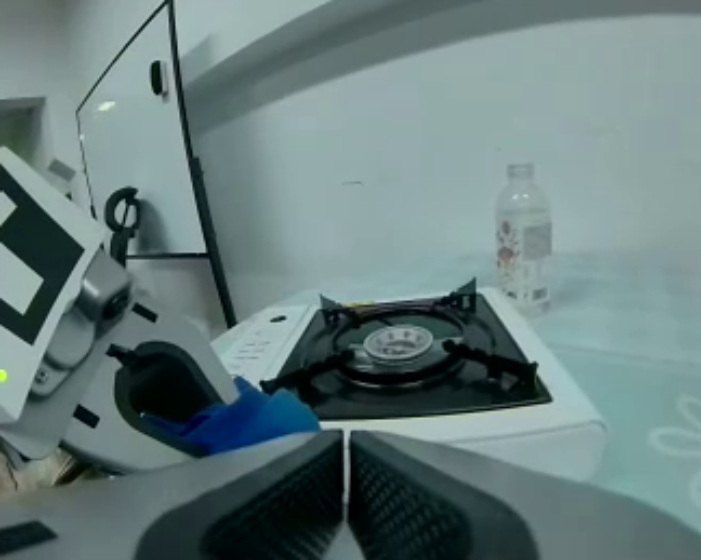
Camera distance of the spot at 325,262? (Unit: metres) Format: JSON
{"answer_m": 1.169}

Compute the depth of the spot at 295,70 in camera coordinates. (Unit: metres) Format: JSON
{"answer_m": 0.971}

Quick check: how far is the spot at 178,316 from the spot at 535,44? (Unit: metres) Format: JSON
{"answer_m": 0.913}

If I'm looking through this camera, how far away is the spot at 258,476? (Unit: metres) Format: JSON
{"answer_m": 0.075}

